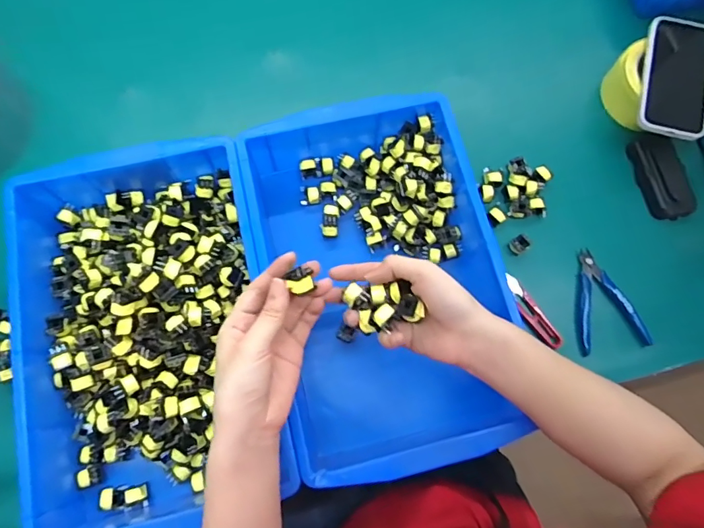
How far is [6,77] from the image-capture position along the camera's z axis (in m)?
0.95

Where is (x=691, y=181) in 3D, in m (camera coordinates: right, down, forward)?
(0.403, -0.098, 0.545)

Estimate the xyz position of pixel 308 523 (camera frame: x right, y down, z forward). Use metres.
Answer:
(-0.053, 0.318, 0.565)

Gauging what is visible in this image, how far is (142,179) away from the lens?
20.22 inches

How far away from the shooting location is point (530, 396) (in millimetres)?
380

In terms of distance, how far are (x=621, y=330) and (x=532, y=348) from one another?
217mm

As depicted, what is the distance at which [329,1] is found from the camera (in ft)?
3.31

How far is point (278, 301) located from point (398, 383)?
0.20 meters

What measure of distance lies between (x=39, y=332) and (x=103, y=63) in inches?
33.34

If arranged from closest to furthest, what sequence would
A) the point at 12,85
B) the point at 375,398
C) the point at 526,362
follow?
the point at 526,362, the point at 375,398, the point at 12,85

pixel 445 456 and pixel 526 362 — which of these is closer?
pixel 526 362

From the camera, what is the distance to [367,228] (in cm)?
51.5

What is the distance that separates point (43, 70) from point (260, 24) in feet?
1.57

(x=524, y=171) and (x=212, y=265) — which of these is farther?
(x=524, y=171)

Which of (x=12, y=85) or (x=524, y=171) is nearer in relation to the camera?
(x=524, y=171)

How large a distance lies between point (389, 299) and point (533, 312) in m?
0.21

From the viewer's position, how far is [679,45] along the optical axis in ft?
1.80

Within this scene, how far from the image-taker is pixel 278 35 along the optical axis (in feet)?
3.52

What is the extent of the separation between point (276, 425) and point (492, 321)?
0.18 meters

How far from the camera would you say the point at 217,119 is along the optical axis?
115.2cm

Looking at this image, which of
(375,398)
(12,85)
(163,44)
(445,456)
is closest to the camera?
(445,456)

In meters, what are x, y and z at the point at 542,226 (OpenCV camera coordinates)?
(0.227, -0.044, 0.546)

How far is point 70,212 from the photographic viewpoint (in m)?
0.50
